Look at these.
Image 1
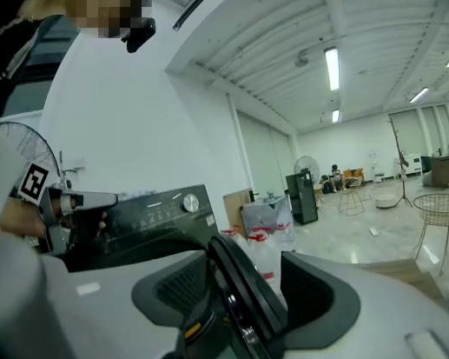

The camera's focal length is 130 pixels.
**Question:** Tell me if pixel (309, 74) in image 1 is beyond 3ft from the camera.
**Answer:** Yep

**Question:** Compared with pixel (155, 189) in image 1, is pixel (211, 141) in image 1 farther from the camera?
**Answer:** Yep

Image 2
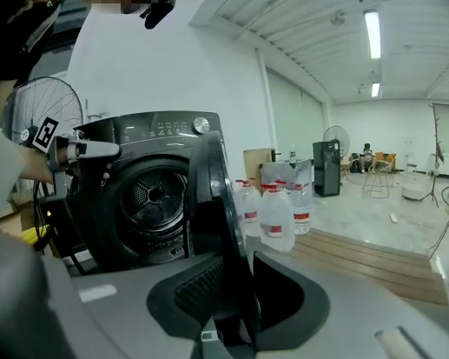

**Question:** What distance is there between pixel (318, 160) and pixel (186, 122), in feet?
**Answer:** 8.2

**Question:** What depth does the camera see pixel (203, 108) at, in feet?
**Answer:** 4.2

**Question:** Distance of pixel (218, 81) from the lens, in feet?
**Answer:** 4.4

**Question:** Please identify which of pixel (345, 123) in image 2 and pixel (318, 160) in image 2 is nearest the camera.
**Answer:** pixel (318, 160) in image 2

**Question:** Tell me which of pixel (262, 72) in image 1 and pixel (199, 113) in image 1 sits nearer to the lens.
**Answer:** pixel (199, 113) in image 1

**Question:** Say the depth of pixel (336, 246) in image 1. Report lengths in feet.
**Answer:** 3.9

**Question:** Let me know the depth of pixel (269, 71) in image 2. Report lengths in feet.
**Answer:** 6.8

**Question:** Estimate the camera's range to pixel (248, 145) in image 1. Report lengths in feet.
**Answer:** 8.5

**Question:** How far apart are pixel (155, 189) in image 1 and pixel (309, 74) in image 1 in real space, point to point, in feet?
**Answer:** 10.3

